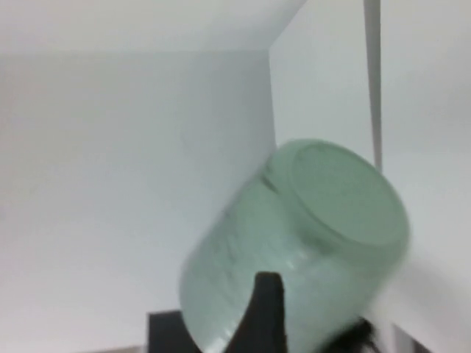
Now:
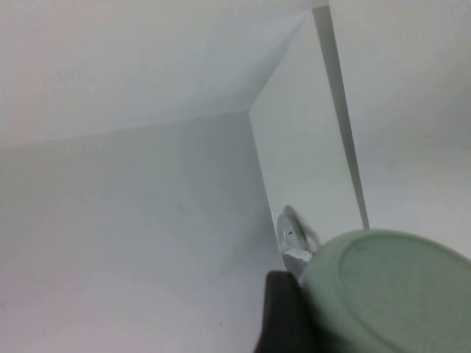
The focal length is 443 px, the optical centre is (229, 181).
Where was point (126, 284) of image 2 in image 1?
[127, 204]
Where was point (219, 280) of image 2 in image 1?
[218, 213]
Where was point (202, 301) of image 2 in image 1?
[199, 231]
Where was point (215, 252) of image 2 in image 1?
[218, 186]
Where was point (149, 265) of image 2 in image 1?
[151, 189]
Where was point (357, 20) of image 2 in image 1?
out of view
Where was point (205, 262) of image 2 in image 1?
[207, 194]
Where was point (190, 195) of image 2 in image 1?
[201, 126]
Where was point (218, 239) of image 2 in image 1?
[222, 173]
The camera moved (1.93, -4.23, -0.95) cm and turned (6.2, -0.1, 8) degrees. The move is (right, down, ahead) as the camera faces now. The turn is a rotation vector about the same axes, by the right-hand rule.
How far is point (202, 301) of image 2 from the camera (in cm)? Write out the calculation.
Match in image 1: (199, 231)
Lens distortion: small
Corrected for the turn = (199, 231) rotated by (-6.2, 0.1, -8) degrees = (210, 284)
Disparity in y = 284 - 301 = -17 px
Pixels from centre = 284 - 181 = 103 px
Depth = (focal length × move down - pixels from centre × move ahead) / disparity = (443 × (-4.23) - 103 × (-0.95)) / (-17) = (-1873.89 - (-97.85)) / (-17) = -1776.04 / (-17) = 104.5 cm
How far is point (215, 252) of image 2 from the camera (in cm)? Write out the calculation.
Match in image 1: (218, 186)
Lens distortion: small
Corrected for the turn = (218, 186) rotated by (-6.2, 0.1, -8) degrees = (223, 235)
Disparity in y = 235 - 252 = -17 px
Pixels from centre = 235 - 181 = 54 px
Depth = (focal length × move down - pixels from centre × move ahead) / disparity = (443 × (-4.23) - 54 × (-0.95)) / (-17) = (-1873.89 - (-51.3)) / (-17) = -1822.59 / (-17) = 107.2 cm
